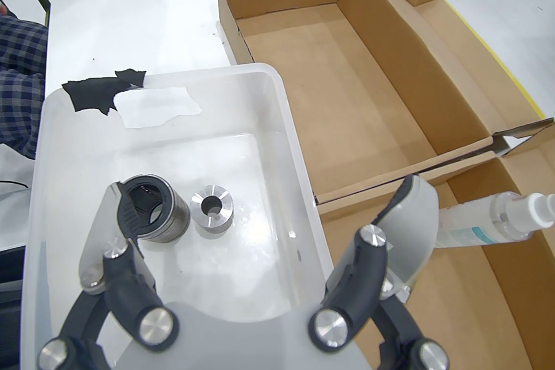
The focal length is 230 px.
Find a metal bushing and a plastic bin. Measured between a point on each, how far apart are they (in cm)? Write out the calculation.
Metal bushing: at (211, 206), depth ≈ 21.7 cm
Plastic bin: at (272, 261), depth ≈ 23.8 cm
Difference in the image plane ≈ 8.4 cm
Depth difference = 23.8 - 21.7 = 2.1 cm
Distance = sqrt(difference in the image plane^2 + depth difference^2) = sqrt(8.4^2 + 2.1^2) = 8.7 cm
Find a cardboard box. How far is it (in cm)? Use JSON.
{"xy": [392, 90], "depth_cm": 32.1}
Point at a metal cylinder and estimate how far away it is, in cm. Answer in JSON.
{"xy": [163, 213], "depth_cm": 18.4}
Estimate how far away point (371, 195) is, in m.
0.20
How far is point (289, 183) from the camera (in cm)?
19.4
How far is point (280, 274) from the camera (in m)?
0.23
